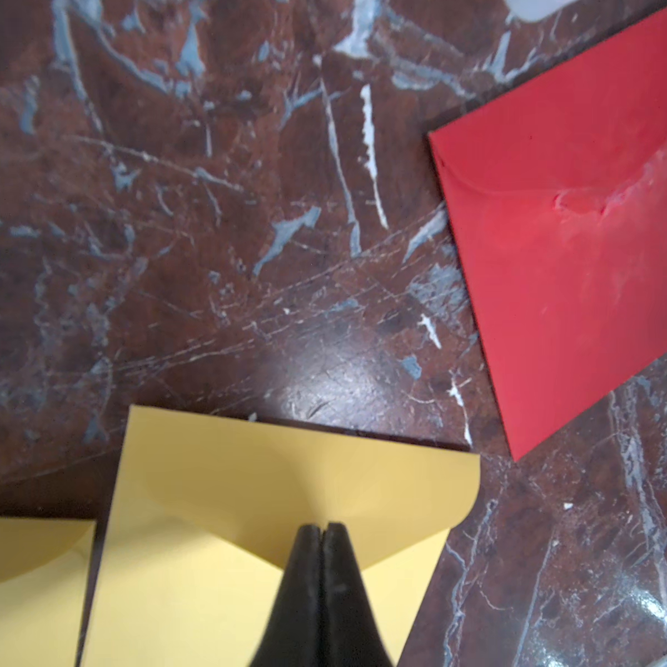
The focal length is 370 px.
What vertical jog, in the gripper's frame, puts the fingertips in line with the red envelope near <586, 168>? 7.9 cm up
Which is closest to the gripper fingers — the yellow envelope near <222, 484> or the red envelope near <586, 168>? the yellow envelope
